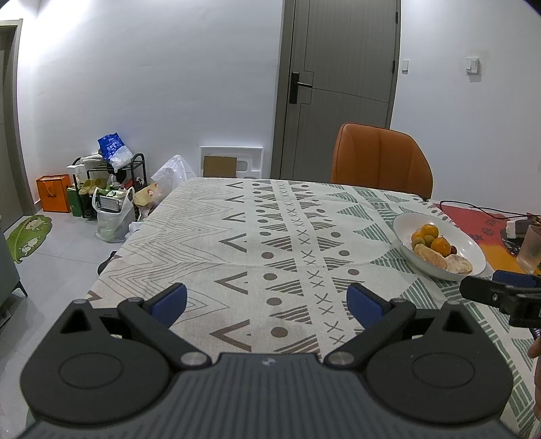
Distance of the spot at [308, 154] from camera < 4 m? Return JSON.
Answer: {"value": true}
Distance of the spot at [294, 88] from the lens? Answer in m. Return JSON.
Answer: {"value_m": 1.6}
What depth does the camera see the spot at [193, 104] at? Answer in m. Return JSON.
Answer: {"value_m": 1.6}
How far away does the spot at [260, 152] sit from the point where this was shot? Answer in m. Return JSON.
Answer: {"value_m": 1.8}
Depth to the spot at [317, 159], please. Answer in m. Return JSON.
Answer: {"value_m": 1.8}
